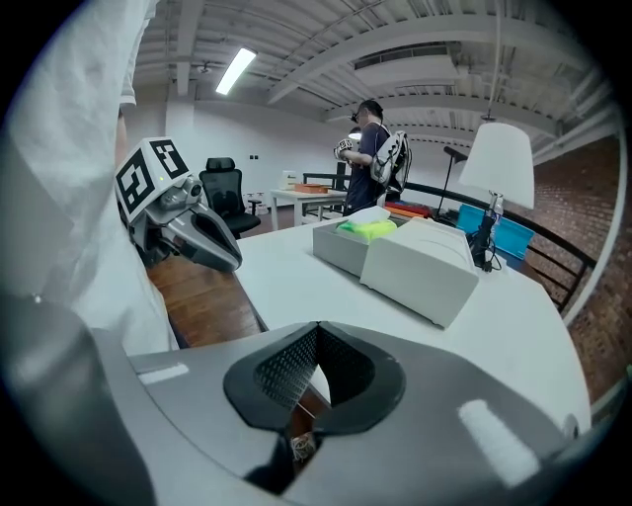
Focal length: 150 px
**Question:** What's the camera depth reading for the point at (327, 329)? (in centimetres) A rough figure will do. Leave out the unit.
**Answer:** 9

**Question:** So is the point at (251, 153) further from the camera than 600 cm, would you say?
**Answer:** No.

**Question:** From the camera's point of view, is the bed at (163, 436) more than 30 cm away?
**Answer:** No bed in view.

